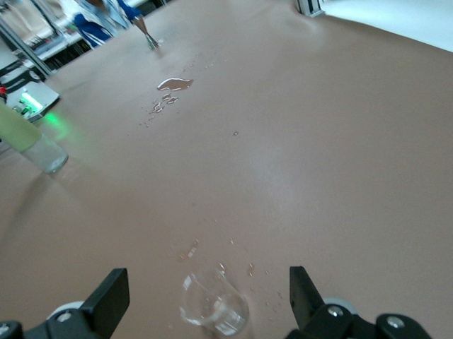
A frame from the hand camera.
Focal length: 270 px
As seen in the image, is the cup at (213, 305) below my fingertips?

yes

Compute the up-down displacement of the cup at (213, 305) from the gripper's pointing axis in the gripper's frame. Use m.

down 0.105 m

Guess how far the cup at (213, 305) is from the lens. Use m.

0.301 m

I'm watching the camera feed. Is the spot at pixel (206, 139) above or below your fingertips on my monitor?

above

